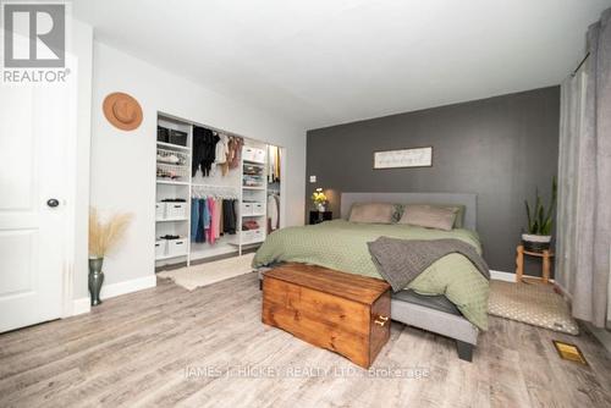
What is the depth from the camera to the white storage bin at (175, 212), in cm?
326.0
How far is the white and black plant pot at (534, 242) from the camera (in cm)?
269.1
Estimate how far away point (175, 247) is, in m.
3.28
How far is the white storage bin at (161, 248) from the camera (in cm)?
314.3
